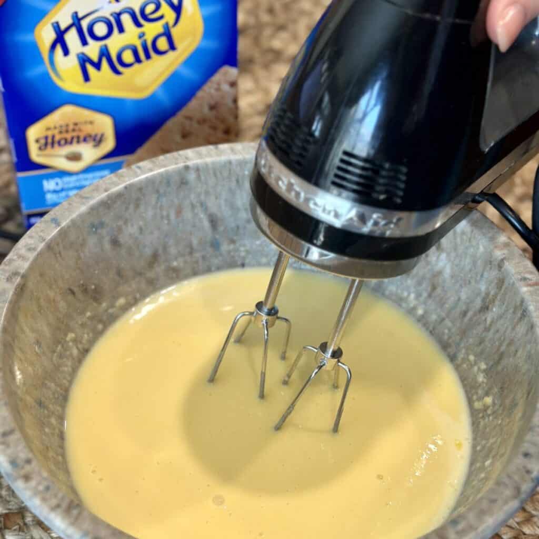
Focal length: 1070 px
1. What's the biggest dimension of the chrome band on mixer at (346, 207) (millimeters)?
90 millimetres.
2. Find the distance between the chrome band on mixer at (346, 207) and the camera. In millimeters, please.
508 millimetres.
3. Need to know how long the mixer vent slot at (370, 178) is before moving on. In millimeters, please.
34 millimetres.
